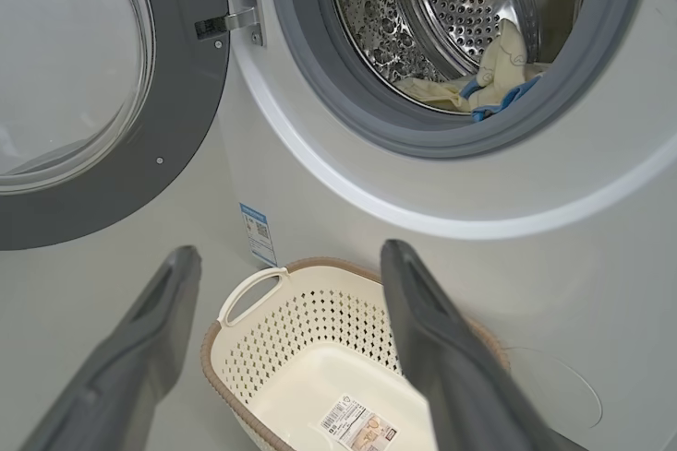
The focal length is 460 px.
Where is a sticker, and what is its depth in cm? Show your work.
Position in the image: (356, 426)
Opposite edges: (332, 408), (386, 448)
Size in the image = sqrt((386 - 332)^2 + (448 - 408)^2) = 67 px
Physical size ≈ 7.4 cm
Distance from the camera = focal length * physical size / size in the image = 460 * 7.4 / 67 = 50.8 cm
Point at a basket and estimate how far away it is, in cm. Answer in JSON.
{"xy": [323, 400], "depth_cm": 56.0}
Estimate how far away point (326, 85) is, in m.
0.485
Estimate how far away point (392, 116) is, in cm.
46.6
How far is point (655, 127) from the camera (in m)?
0.288
